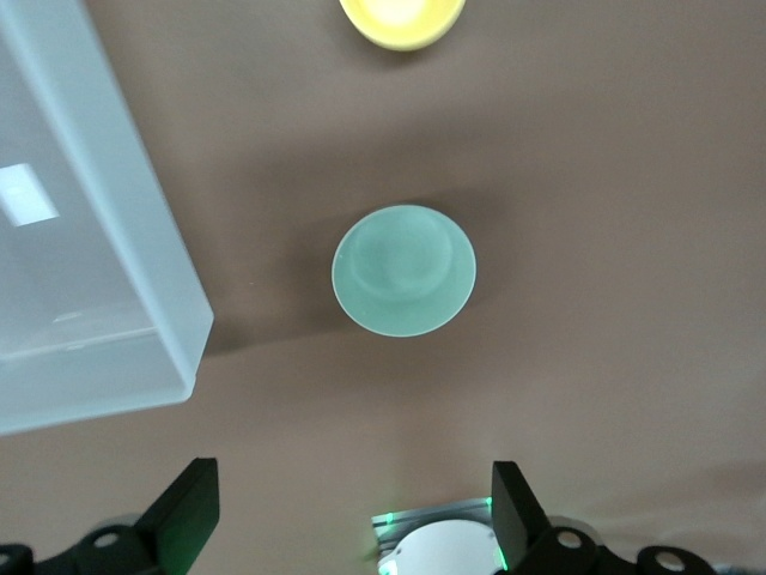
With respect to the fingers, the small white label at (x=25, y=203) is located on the left.
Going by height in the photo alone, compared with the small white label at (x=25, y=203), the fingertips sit lower.
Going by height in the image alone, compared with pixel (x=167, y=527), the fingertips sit higher.
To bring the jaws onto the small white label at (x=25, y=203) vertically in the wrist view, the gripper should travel 0.117m up.
